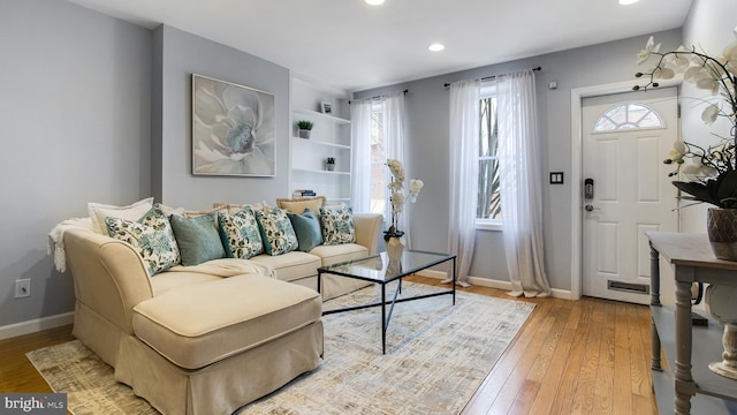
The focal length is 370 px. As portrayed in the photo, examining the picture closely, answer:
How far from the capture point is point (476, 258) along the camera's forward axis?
414 cm

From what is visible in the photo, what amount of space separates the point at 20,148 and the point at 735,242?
3.90 m

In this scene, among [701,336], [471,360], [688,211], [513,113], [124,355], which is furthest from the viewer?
[513,113]

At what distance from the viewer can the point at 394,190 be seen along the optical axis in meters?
3.30

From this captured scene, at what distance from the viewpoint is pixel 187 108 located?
3.29 metres

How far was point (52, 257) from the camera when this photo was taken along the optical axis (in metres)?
2.75

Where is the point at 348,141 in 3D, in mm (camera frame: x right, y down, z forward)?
(-288, -946, 5238)

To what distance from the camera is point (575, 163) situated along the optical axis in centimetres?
354

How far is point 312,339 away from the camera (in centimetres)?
206

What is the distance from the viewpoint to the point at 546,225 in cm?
371

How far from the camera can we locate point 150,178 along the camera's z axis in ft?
10.7

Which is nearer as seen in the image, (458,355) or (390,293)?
(458,355)

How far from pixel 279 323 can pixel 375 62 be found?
3.13m

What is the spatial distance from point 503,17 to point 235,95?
8.31 ft

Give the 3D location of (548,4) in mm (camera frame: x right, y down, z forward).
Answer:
(1341, -1513, 2729)

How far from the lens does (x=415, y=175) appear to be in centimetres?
456

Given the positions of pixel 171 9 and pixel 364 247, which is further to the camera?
pixel 364 247

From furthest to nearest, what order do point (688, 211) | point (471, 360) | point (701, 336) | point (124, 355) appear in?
point (688, 211), point (471, 360), point (124, 355), point (701, 336)

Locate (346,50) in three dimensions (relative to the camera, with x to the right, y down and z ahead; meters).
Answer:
(-0.23, -1.58, 3.68)

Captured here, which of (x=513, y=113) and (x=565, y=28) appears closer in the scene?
(x=565, y=28)

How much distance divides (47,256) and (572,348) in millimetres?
3806

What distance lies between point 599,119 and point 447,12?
1.88 metres

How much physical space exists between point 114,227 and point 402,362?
1.94 m
